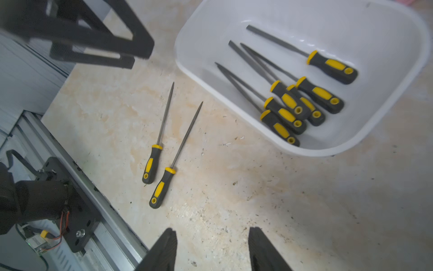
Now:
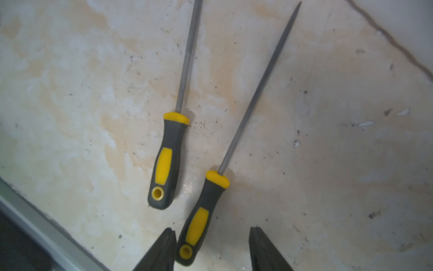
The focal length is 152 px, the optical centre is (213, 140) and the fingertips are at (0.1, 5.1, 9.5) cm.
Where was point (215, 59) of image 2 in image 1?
[173, 123]
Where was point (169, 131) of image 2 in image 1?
[153, 151]
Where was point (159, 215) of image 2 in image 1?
[147, 190]
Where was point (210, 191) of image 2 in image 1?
[166, 175]
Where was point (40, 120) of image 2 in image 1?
[108, 152]
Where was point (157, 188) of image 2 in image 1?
[146, 173]
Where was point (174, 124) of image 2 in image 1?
[155, 149]
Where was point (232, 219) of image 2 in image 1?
[177, 190]
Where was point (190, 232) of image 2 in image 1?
[156, 192]
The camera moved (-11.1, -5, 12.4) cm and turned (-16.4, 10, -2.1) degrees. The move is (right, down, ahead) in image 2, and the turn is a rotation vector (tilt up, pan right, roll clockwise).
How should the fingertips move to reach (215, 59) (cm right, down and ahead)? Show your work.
In image 1: (173, 123)
Lens distortion: small
Without the rotation = (173, 123) rotated by (16.4, -10, 2.1) degrees = (140, 71)
Parallax in x = 140 - 215 = -75 px
Pixels from centre = 140 - 213 = -73 px
Depth = (focal length · move right - pixels from centre · move ahead) / parallax = (152 · (-11.1) - (-73) · 12.4) / (-75) = (-1687.2 - (-905.2)) / (-75) = -782 / (-75) = 10.4 cm
Right of the camera ≈ 0.1 cm
Down from the camera ≈ -5.2 cm
From the fingertips = (right, down, depth) - fingertips = (0.1, -5.2, 10.4) - (0.1, 5.1, 9.5) = (0.0, -10.3, 0.9) cm
Is that point where the fingertips would close? no
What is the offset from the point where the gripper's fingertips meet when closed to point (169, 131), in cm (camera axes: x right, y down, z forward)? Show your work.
In image 1: (153, 151)
Lens distortion: small
Without the rotation = (153, 151) rotated by (16.4, -10, 2.1) degrees = (118, 103)
Parallax in x = 118 - 169 = -51 px
Pixels from centre = 118 - 213 = -95 px
Depth = (focal length · move right - pixels from centre · move ahead) / parallax = (152 · (-11.1) - (-95) · 12.4) / (-51) = (-1687.2 - (-1178)) / (-51) = -509.2 / (-51) = 10.0 cm
Right of the camera = (x - centre x) · depth / focal length = (169 - 213) · 10.0 / 152 = -2.9 cm
Down from the camera = (y - centre y) · depth / focal length = (131 - 140) · 10.0 / 152 = -0.6 cm
From the fingertips = (right, down, depth) - fingertips = (-2.9, -0.6, 10.0) - (0.1, 5.1, 9.5) = (-3.0, -5.7, 0.5) cm
Is that point where the fingertips would close? no
